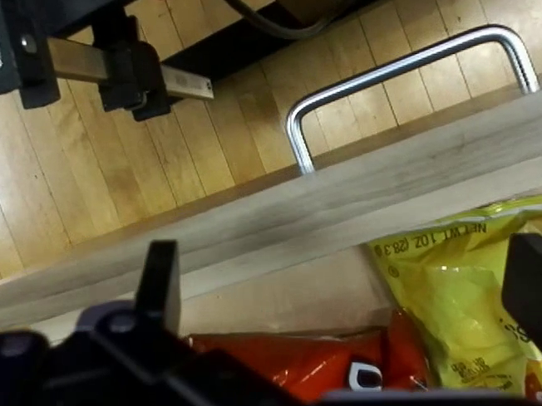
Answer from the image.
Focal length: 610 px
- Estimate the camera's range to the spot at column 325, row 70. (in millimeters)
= 1104
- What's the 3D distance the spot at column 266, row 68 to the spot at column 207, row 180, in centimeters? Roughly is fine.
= 25
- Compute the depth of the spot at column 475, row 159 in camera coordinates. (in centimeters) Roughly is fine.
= 22
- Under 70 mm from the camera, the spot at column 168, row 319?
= no
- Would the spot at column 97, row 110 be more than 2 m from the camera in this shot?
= no
